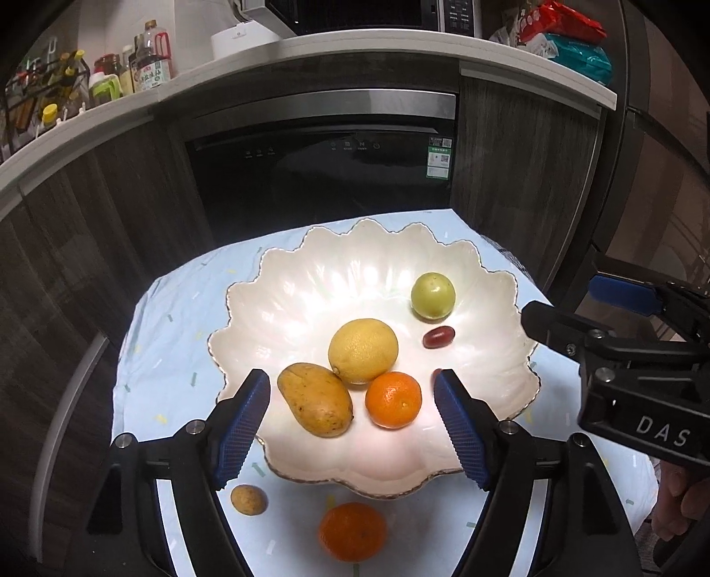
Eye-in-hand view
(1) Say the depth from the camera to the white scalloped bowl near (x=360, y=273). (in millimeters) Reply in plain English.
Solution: It's 317 millimetres away.
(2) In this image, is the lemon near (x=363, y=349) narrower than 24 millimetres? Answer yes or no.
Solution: No.
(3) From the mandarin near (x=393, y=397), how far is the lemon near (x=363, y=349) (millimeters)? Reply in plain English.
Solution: About 43 millimetres.
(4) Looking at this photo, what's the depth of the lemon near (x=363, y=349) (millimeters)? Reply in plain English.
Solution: About 206 millimetres.
